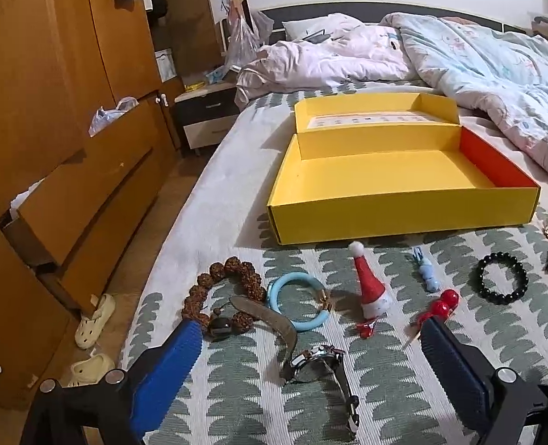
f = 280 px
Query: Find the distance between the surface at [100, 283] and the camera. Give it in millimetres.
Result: About 846mm.
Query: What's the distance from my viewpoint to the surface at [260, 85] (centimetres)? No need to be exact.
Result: About 103cm.
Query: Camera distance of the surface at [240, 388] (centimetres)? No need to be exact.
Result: About 19cm.
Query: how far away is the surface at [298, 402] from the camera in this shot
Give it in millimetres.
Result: About 175mm.
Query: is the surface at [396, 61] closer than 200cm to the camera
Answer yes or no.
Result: Yes.
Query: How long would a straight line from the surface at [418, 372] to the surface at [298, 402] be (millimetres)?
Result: About 101mm.
